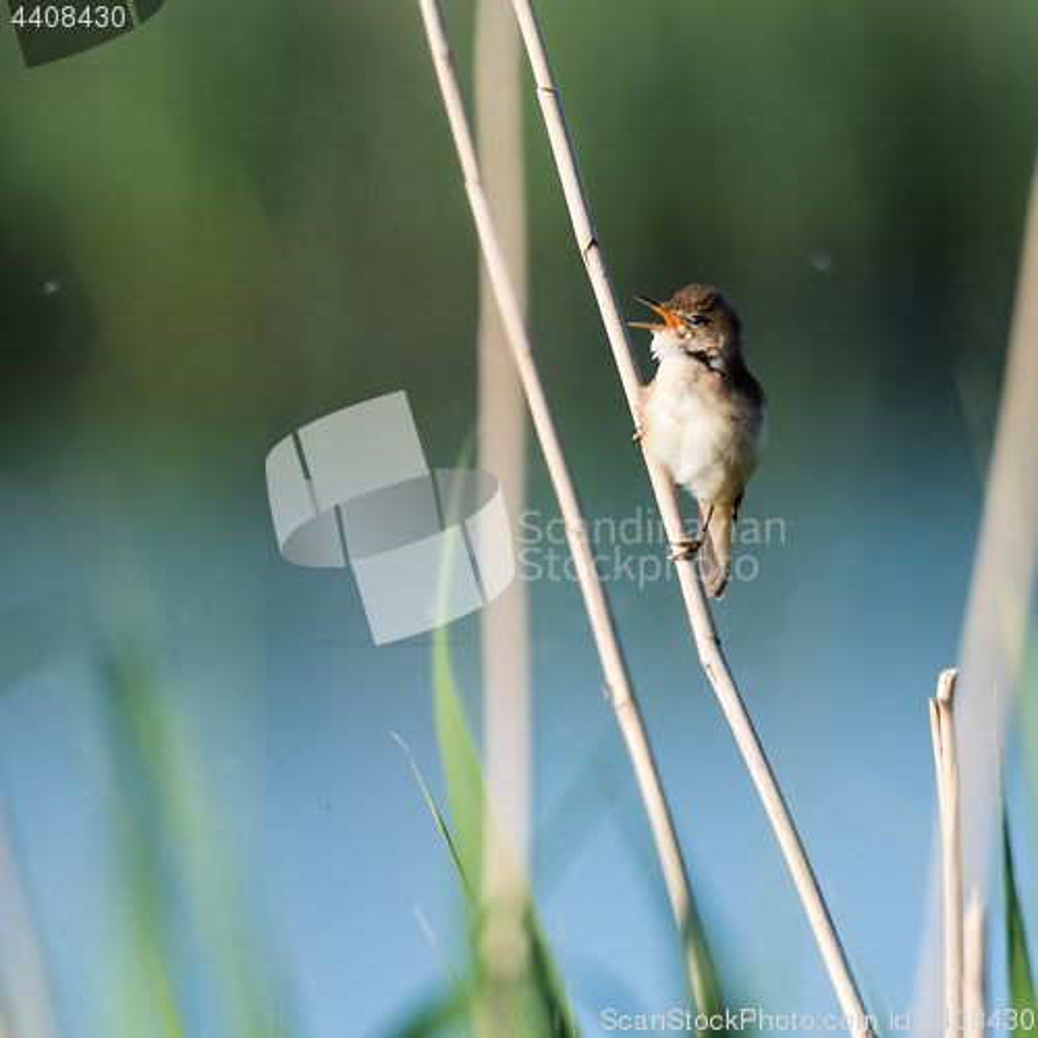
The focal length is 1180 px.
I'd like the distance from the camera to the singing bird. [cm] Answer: Approx. 42.2 centimeters.
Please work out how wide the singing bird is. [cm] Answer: Approx. 4.6 centimeters.
